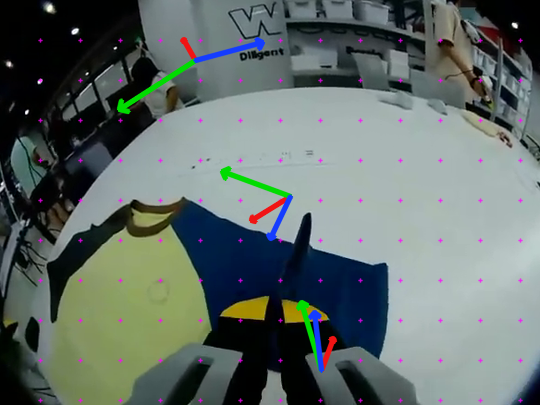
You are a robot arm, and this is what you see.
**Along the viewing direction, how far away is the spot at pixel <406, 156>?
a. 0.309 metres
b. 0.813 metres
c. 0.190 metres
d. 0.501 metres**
a. 0.309 metres

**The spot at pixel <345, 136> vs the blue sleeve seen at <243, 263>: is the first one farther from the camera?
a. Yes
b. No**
a. Yes

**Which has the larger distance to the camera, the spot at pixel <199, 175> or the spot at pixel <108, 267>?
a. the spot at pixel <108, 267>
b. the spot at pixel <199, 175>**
b. the spot at pixel <199, 175>

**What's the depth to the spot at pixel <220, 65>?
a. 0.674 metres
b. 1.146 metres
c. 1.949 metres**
c. 1.949 metres

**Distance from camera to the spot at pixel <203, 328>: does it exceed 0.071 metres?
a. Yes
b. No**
a. Yes

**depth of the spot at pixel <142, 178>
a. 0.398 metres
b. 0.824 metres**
a. 0.398 metres

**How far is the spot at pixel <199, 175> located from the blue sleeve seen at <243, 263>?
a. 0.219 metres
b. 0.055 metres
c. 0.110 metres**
a. 0.219 metres

